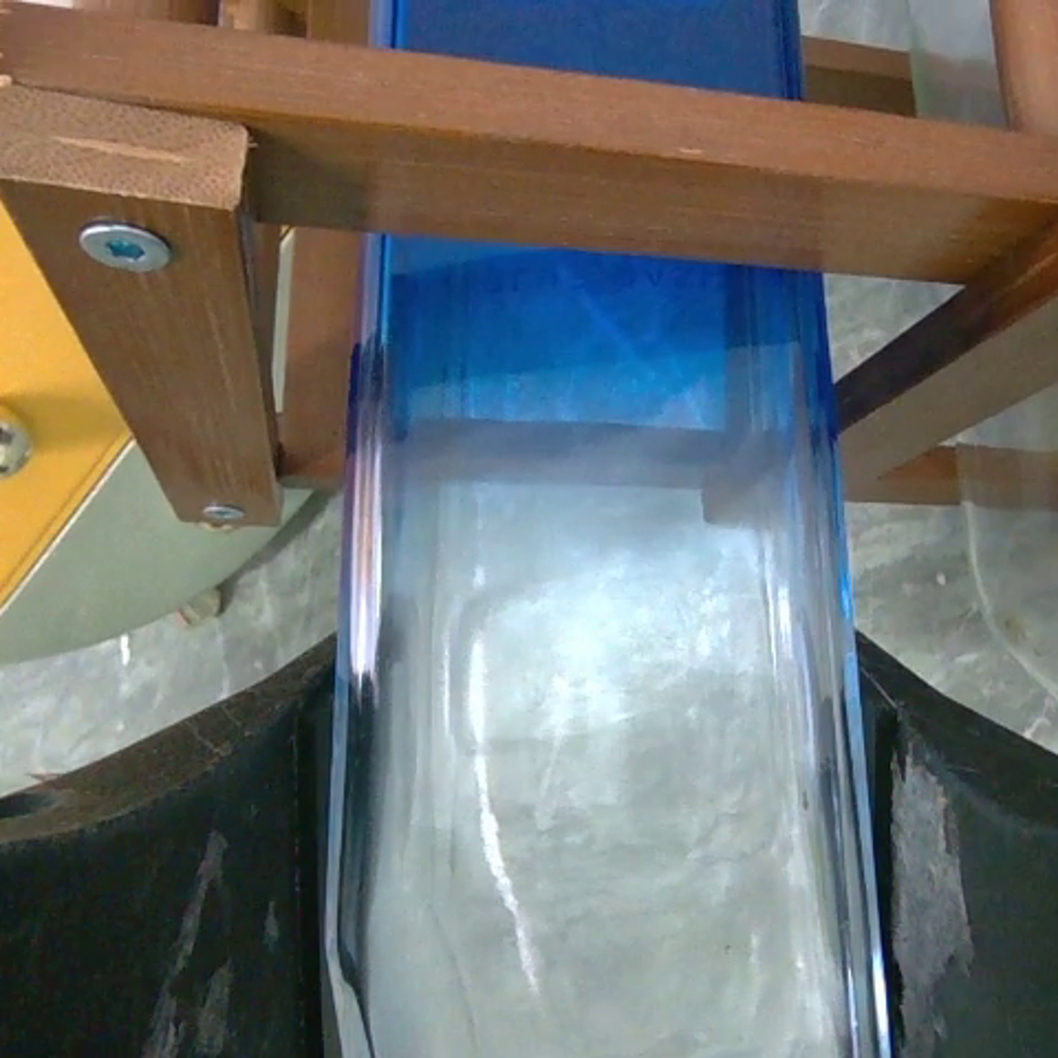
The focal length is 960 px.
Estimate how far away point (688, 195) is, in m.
0.10
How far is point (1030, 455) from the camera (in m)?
0.19
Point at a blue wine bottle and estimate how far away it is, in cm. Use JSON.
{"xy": [587, 664], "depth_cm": 11.2}
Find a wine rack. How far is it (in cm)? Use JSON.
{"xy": [543, 162], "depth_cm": 9.5}
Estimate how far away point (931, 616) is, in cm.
26.7
